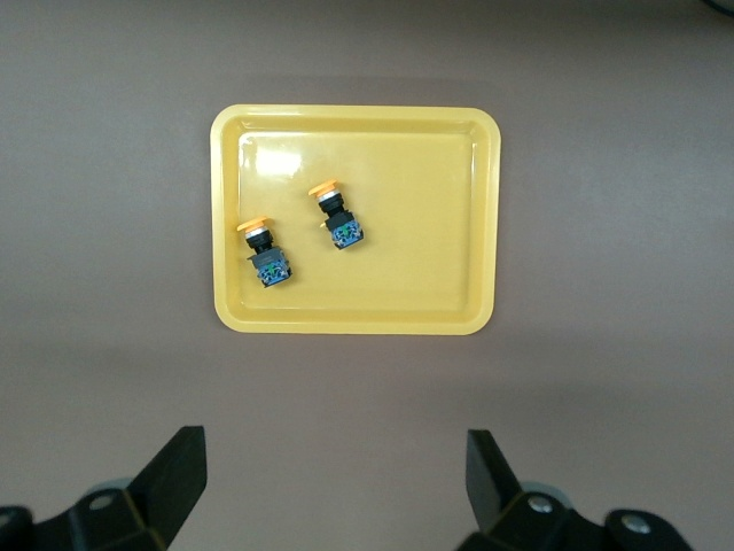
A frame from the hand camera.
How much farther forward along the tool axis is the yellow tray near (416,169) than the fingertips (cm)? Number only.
39.4

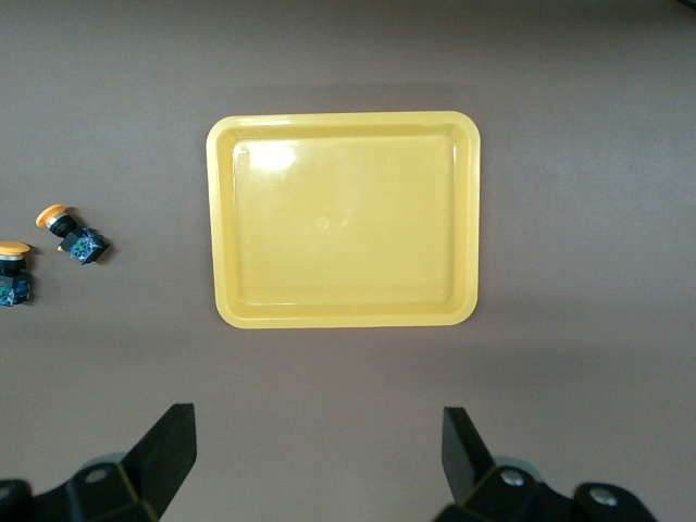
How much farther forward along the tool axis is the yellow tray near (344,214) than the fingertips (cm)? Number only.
39.6

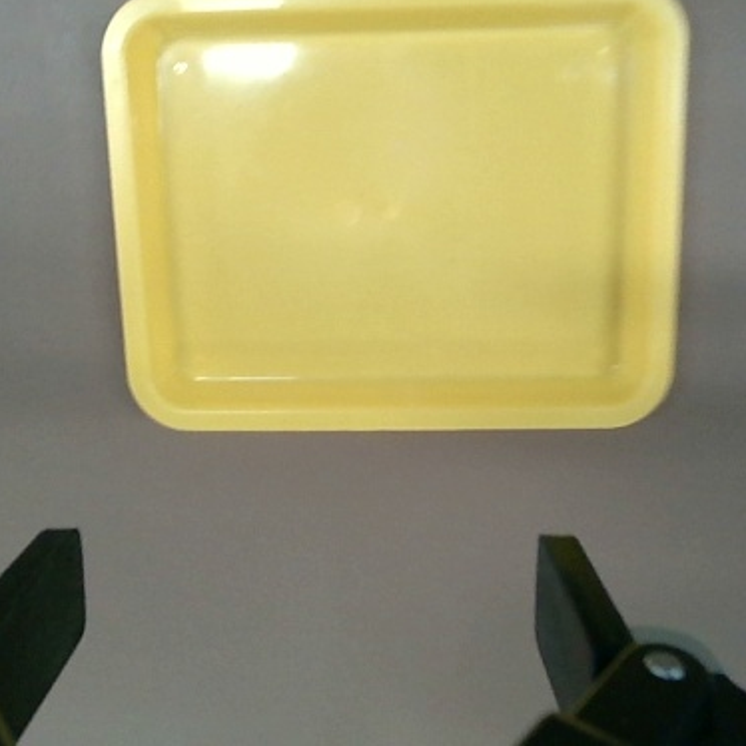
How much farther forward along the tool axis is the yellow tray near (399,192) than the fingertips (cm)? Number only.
32.5

